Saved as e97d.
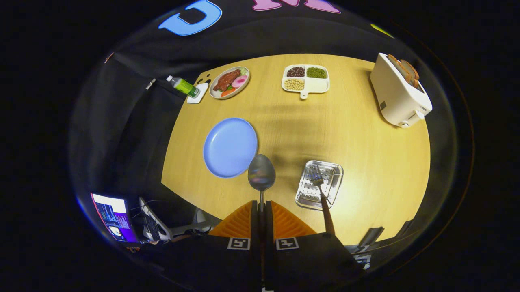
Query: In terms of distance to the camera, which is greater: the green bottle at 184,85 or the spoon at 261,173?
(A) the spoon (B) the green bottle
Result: B
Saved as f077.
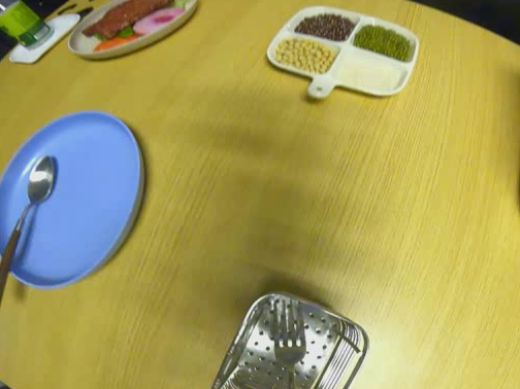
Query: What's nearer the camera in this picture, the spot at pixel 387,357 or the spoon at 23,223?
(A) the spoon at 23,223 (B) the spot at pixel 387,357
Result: B
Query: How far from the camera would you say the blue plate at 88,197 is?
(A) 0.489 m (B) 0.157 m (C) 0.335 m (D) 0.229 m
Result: C
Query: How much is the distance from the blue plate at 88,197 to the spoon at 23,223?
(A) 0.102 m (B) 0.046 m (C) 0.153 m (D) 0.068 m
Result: A
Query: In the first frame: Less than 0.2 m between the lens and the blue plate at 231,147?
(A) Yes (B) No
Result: B
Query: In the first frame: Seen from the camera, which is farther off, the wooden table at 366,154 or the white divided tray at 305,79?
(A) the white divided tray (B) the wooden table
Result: A
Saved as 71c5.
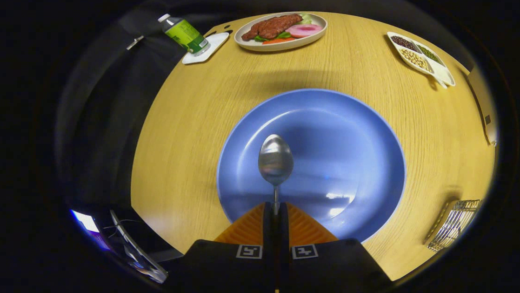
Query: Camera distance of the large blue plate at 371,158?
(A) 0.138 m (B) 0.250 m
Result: A
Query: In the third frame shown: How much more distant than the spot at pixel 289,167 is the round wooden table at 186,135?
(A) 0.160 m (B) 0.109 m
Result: B
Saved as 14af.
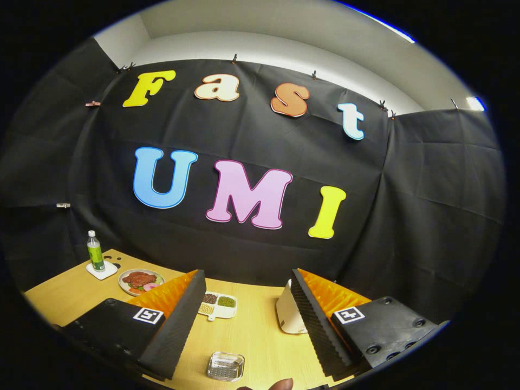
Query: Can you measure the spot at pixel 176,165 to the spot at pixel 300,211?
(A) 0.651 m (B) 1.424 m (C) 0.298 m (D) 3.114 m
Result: A
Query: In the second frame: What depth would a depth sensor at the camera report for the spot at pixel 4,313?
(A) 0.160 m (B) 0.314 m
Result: B
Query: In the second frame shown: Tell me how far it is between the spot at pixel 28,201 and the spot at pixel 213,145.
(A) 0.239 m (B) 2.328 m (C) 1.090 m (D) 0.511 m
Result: A
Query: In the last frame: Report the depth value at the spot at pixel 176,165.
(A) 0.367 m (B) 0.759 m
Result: B
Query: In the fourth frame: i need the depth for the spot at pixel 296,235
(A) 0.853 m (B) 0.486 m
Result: A
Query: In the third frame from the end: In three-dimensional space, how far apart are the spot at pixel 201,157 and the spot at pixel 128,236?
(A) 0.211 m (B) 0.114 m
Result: B
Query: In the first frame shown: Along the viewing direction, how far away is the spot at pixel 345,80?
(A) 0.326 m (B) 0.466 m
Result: A
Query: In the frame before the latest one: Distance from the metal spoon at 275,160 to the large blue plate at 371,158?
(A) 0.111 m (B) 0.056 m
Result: A
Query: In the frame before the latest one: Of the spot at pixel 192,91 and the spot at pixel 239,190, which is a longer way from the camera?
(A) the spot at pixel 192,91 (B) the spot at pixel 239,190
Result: A
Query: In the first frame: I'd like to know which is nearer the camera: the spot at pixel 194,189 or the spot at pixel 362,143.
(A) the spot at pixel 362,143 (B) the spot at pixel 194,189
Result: A
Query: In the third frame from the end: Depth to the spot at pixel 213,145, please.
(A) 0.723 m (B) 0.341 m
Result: B
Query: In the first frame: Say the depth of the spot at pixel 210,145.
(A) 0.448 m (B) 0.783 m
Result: A
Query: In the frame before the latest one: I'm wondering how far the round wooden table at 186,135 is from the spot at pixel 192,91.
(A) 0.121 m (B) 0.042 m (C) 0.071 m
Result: A
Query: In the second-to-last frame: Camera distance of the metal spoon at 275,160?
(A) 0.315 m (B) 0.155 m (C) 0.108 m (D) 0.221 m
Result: B
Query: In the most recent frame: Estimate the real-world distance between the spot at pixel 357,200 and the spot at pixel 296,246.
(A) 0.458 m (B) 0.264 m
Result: A
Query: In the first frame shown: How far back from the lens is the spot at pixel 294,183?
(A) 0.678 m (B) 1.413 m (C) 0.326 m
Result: C
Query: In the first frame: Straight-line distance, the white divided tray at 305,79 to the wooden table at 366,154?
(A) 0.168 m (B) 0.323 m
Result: B
